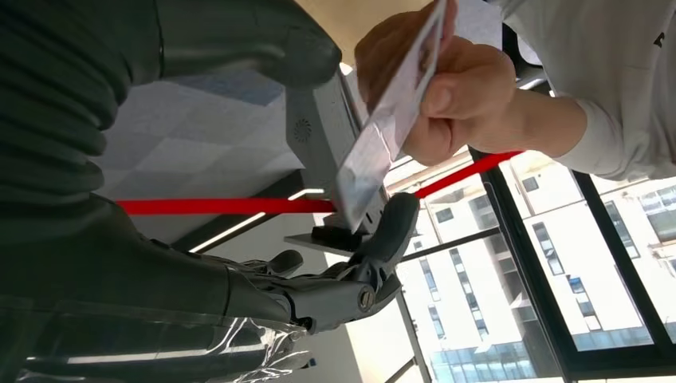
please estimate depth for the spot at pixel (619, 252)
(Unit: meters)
2.851 m
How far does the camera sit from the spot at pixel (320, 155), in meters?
1.330 m
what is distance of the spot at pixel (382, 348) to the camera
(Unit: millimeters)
3473 mm
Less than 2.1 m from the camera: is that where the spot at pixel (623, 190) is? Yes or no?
No
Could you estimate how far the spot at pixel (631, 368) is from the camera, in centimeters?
270.2 cm
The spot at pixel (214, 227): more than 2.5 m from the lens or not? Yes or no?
Yes
